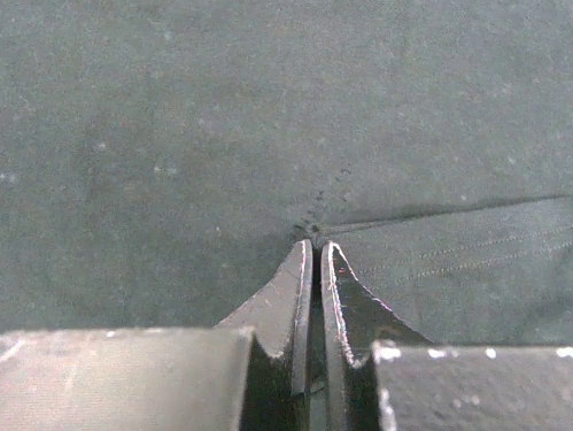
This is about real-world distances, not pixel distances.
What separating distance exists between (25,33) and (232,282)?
0.362ft

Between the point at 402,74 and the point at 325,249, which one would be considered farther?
the point at 402,74

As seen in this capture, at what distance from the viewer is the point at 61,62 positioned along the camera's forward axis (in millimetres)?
158

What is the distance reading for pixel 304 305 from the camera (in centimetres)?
9.9

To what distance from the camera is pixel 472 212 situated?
17.6 cm

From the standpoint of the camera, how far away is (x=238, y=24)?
0.528 ft

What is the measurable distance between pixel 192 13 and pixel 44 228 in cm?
9.1

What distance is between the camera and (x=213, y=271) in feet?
0.557

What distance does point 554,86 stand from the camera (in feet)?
0.573

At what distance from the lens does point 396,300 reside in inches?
6.94

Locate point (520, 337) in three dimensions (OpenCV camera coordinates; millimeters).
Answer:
(98, 51, 183)

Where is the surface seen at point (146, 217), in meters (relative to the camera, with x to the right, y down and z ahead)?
(-0.050, 0.001, 0.166)

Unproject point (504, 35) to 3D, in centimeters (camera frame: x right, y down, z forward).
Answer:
(8.7, -7.2, 17.0)

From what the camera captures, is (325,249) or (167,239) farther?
(167,239)

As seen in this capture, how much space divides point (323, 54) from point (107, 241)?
10.3 cm

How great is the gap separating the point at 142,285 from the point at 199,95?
0.233 feet

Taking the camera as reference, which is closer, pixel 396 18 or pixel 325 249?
pixel 325 249

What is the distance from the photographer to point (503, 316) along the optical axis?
182mm

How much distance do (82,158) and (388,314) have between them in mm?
122

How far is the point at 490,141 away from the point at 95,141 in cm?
14.9

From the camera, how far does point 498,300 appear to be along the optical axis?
18.1 centimetres
